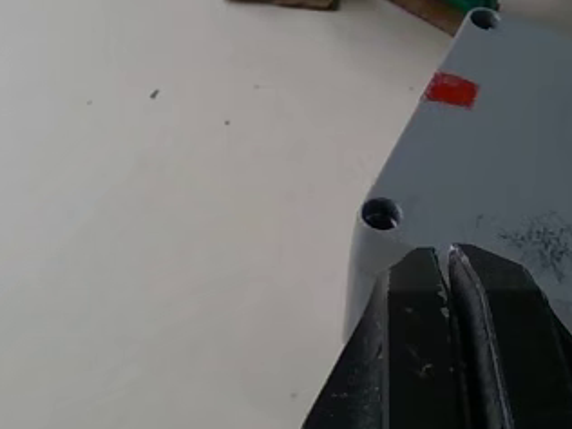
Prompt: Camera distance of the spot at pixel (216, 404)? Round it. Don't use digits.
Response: eighteen centimetres

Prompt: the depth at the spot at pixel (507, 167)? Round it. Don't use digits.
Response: fifteen centimetres

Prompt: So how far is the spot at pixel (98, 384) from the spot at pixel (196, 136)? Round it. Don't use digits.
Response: eight centimetres

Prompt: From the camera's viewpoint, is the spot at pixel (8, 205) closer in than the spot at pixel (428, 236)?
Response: no

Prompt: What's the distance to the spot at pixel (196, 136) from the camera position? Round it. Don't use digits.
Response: twenty-three centimetres

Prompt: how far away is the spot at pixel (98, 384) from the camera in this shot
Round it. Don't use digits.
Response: eighteen centimetres

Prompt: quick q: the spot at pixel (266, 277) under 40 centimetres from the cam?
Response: yes

